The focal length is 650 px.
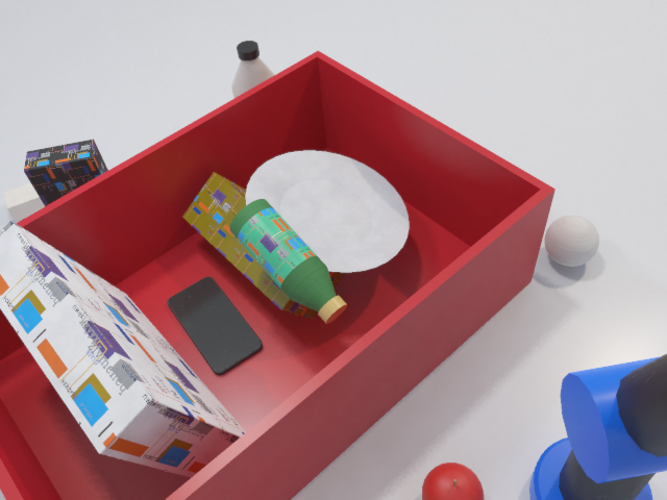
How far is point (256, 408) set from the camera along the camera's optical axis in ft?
2.473

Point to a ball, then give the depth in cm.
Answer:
(571, 241), 80.7 cm

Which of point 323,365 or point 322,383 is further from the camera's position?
point 323,365

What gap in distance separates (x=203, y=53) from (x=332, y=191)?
0.550 meters

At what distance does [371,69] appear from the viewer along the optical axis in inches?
45.94

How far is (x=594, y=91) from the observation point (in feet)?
3.540

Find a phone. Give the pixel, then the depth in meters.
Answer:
[215, 325], 0.823 meters

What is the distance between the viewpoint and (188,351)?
0.811 metres

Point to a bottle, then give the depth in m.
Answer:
[287,258], 0.686 m

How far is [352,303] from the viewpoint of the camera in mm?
838

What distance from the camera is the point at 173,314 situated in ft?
2.781

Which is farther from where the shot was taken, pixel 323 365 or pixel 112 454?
pixel 323 365

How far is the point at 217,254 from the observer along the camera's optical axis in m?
0.910

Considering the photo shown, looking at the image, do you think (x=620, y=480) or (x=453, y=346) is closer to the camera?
(x=620, y=480)

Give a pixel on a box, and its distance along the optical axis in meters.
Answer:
[109, 361], 0.561 meters

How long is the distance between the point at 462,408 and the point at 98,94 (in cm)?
86.3

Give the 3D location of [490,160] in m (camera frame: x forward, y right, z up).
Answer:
(0.752, 0.182, 0.103)

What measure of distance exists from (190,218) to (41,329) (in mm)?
302

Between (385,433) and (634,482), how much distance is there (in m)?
0.269

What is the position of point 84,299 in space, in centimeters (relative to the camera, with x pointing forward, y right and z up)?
(64.1, -24.6, -4.9)

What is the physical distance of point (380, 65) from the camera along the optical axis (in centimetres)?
117.3
